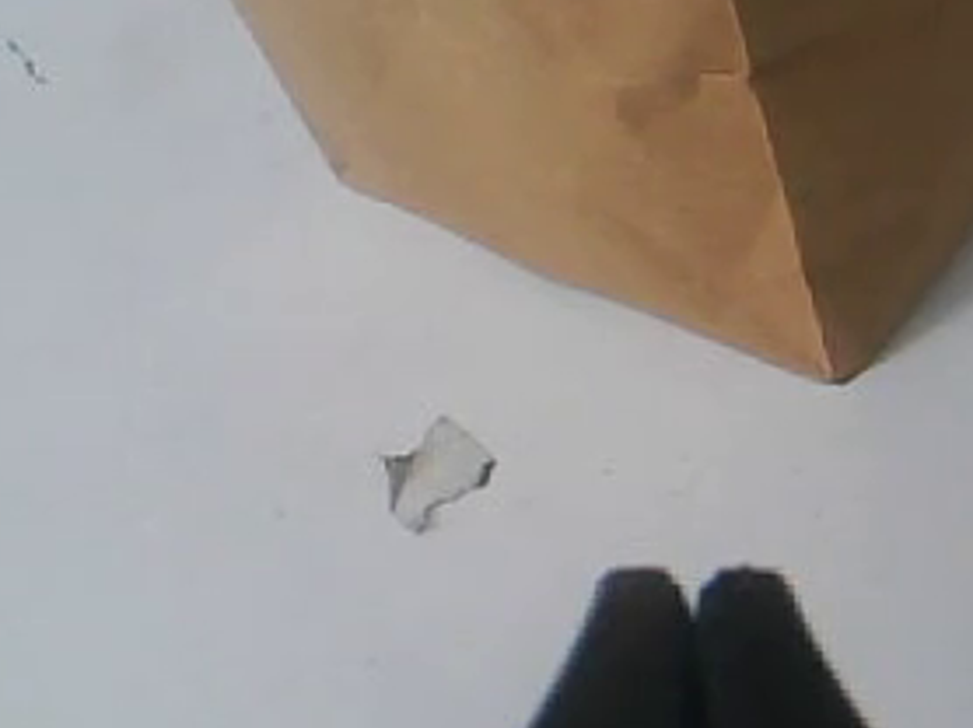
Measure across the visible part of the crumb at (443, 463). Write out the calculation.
Physical size ≈ 2.1 cm
Endpoints: (388, 505), (478, 437)
Size in pixels = sqrt((478 - 388)^2 + (505 - 437)^2) = 113 px
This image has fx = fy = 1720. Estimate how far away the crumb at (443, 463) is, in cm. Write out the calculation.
Depth = focal length * physical size / size in pixels = 1720 * 2.1 / 113 = 32.0 cm
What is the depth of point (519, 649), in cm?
28.8
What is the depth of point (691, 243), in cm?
29.9
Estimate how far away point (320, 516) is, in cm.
32.1
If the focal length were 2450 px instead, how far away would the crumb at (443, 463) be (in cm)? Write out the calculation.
Depth = focal length * physical size / size in pixels = 2450 * 2.1 / 113 = 45.5 cm
